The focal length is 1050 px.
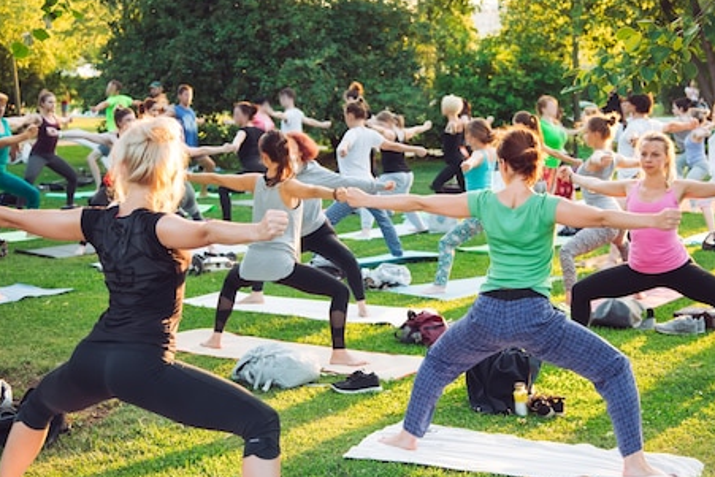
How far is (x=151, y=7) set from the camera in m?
26.4

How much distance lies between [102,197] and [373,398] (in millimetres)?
6571

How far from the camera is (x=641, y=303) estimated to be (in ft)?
32.0

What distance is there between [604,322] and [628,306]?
0.26m

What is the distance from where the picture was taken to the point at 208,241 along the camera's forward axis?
4229 mm

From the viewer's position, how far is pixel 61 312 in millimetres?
10284

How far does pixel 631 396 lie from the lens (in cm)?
528

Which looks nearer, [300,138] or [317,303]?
[300,138]

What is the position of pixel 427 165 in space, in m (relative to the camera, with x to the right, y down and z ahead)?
(1.85, -1.93, 27.76)

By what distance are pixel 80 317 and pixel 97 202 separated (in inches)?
122

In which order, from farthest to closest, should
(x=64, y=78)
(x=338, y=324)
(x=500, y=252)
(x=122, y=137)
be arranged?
(x=64, y=78)
(x=338, y=324)
(x=500, y=252)
(x=122, y=137)

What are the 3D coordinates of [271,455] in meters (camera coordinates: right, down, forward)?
(-0.35, 0.89, 4.31)

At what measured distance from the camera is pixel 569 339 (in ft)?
17.3

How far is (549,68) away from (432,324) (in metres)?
20.5

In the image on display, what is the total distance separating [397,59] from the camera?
27173mm

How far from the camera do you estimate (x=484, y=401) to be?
22.5 feet

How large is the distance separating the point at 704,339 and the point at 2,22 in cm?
3119

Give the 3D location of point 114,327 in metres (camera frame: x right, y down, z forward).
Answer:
(-1.02, 0.37, 4.46)

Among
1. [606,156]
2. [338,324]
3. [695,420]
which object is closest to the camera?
[695,420]

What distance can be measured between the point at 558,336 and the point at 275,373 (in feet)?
8.97

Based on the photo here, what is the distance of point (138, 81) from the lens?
26657mm

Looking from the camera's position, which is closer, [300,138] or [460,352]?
[460,352]
